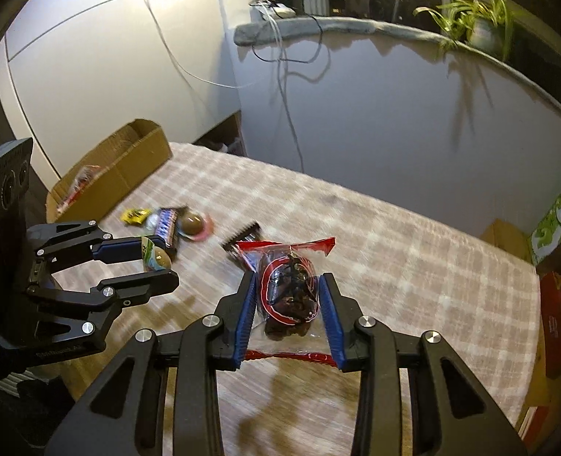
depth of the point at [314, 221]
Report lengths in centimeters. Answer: The depth is 23.7 centimeters.
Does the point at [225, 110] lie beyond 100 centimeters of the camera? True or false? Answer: false
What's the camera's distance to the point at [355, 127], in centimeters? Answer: 57.4 centimeters.
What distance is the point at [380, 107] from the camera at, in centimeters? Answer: Around 49.0 centimeters.
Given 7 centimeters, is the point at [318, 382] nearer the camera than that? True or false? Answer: false
